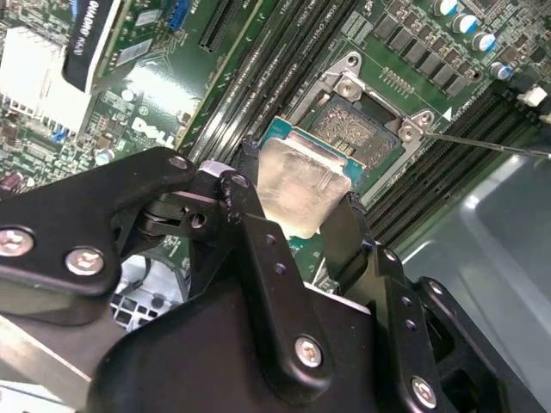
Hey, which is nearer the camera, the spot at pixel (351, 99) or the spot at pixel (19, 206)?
spot at pixel (19, 206)
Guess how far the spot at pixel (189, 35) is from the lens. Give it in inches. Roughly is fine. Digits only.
7
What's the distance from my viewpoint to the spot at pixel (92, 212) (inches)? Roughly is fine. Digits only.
3
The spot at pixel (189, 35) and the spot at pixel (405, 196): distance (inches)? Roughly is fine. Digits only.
6
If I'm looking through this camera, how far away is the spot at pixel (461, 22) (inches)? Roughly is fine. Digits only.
6
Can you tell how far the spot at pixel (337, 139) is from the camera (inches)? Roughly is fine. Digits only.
8
